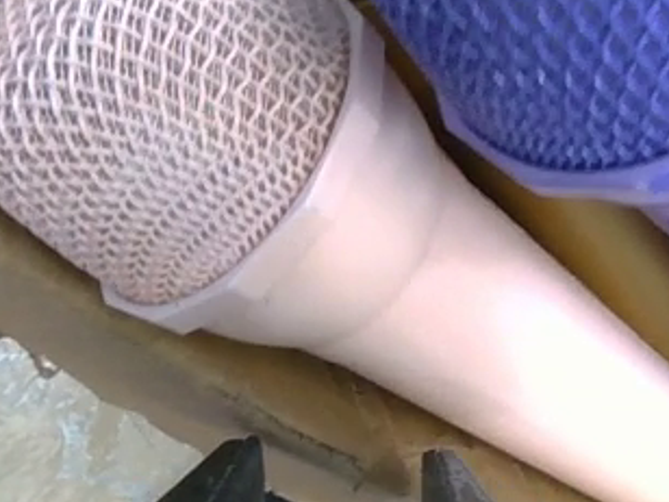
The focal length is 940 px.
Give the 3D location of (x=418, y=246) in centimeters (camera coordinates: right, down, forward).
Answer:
(1.1, 0.0, 12.5)

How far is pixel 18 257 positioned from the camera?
11.8 centimetres

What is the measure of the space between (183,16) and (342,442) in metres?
0.067

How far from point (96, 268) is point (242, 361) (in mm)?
29

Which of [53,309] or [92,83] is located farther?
[53,309]

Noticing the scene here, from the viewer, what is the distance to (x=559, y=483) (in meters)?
0.170

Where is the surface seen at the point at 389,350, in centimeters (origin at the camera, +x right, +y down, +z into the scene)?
(0.8, 1.4, 13.3)

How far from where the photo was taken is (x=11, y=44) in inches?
4.04

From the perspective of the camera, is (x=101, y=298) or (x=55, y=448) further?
(x=55, y=448)

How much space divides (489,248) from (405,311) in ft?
0.054

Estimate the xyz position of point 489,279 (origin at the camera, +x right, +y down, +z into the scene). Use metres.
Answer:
(0.023, 0.004, 0.135)

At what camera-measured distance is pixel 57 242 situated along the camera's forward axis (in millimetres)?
115

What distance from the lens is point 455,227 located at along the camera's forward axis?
12.9 cm

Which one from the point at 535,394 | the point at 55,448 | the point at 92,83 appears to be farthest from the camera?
the point at 55,448

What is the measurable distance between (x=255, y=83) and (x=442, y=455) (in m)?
0.058

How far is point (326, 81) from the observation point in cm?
11.0

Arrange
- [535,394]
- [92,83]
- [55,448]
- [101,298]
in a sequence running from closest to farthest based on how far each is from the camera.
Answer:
[92,83] < [101,298] < [535,394] < [55,448]

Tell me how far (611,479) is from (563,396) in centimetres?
2.8

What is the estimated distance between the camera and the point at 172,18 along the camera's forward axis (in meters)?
0.103

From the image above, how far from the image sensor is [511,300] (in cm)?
13.8

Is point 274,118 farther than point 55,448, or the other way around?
point 55,448

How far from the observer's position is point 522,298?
5.49 inches

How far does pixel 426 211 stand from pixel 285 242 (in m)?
0.022
